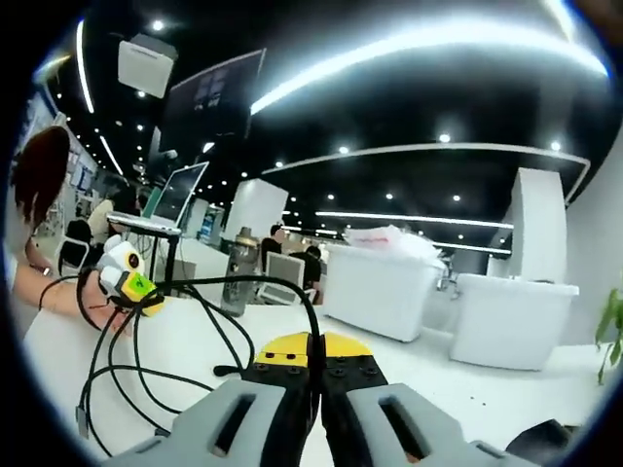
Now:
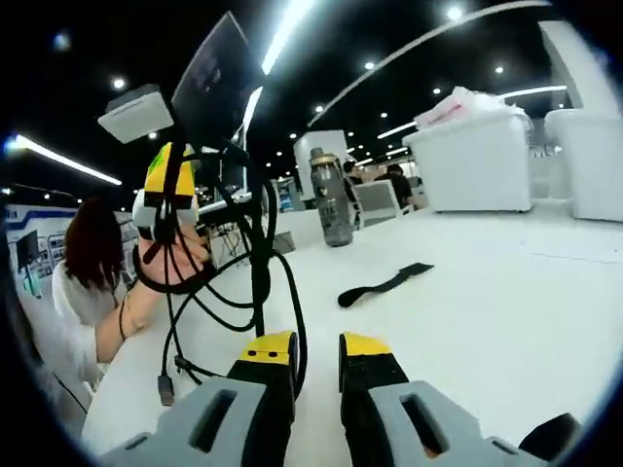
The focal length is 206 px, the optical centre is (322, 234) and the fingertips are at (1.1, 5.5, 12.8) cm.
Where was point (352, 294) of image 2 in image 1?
[225, 369]
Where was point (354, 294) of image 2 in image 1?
[226, 370]
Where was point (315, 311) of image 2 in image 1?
[195, 371]
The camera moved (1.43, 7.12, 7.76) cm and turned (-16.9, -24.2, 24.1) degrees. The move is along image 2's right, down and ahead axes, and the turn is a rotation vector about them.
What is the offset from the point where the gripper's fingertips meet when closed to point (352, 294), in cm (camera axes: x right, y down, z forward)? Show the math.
Same point in image 1: (225, 369)
Lens distortion: too large to triangulate
Estimated depth ≈ 22.6 cm
Right of the camera ≈ 3.5 cm
Down from the camera ≈ 6.9 cm
From the fingertips = (right, down, depth) - fingertips = (3.5, 6.9, 22.6) - (1.1, 5.5, 12.8) = (2.4, 1.4, 9.8) cm
If I closed now, would that point be between the fingertips? no
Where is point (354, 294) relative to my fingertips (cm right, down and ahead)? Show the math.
Same point in image 1: (226, 370)
Lens distortion: too large to triangulate
Estimated depth ≈ 22.5 cm
Right of the camera ≈ 3.7 cm
Down from the camera ≈ 6.8 cm
From the fingertips = (right, down, depth) - fingertips = (3.7, 6.8, 22.5) - (1.1, 5.5, 12.8) = (2.6, 1.3, 9.7) cm
If I closed now, would that point be between the fingertips? no
